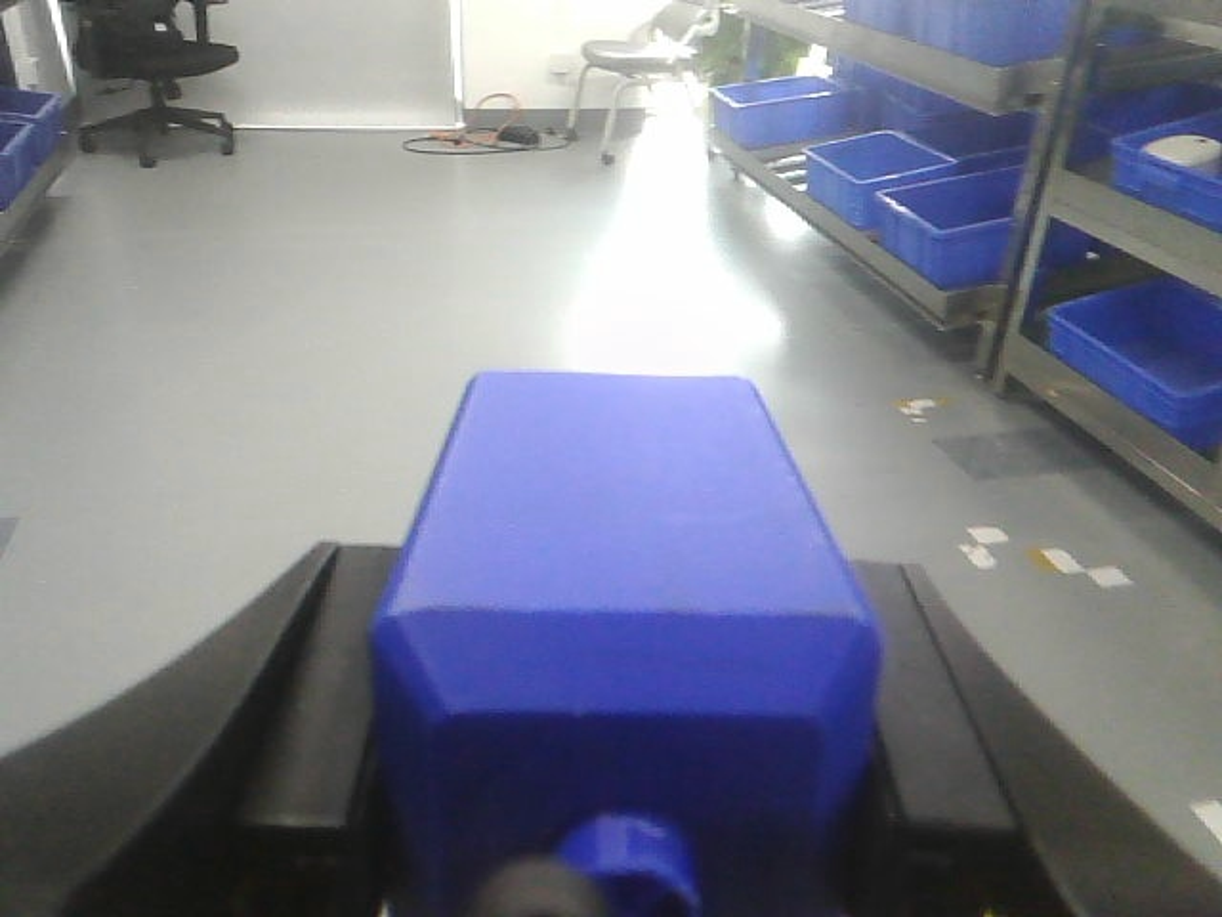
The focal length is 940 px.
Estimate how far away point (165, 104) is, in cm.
381.6
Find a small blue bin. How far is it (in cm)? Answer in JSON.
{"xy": [41, 109], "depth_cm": 292.1}
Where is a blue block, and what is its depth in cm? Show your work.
Location: (625, 625)
Edge pixels: (373, 644), (879, 644)
Apparent size = 879 - 373 = 506 px
Physical size ≈ 4.1 cm
Depth = focal length × physical size / apparent size = 940 × 4.1 / 506 = 7.6 cm
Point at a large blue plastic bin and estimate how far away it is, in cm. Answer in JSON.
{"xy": [791, 109], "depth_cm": 343.6}
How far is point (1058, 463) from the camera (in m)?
2.02
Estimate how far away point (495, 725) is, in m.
0.07
